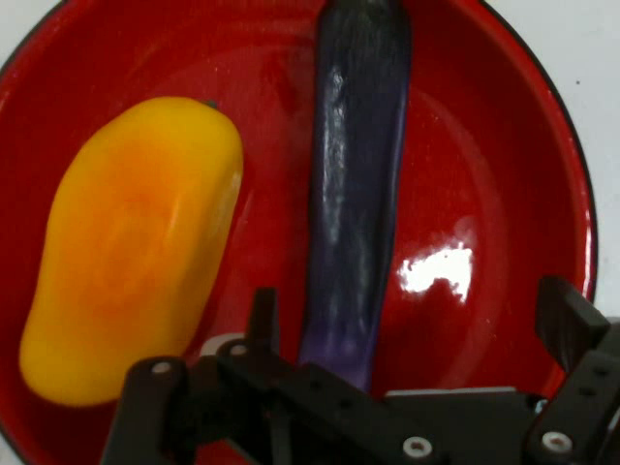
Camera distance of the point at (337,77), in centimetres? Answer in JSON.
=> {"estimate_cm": 23.4}
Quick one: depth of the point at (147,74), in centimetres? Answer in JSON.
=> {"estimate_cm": 26.9}
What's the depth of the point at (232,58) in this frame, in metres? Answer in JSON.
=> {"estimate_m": 0.274}
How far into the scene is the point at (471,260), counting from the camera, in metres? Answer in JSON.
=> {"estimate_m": 0.264}
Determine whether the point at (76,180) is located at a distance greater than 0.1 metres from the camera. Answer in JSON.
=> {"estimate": true}
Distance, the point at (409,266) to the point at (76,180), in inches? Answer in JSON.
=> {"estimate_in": 5.8}
